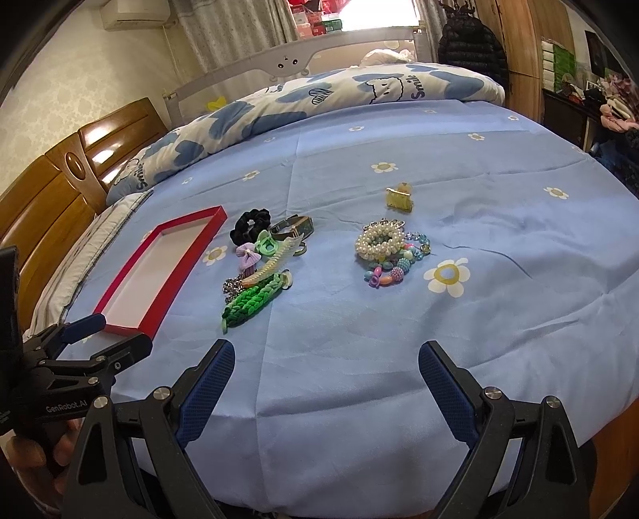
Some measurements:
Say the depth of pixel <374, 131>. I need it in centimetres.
59.5
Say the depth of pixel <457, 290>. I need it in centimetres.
20.0
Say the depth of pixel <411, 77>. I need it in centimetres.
72.5
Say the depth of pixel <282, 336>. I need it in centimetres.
22.1
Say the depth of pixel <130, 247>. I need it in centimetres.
51.0
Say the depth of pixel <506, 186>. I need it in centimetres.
30.7
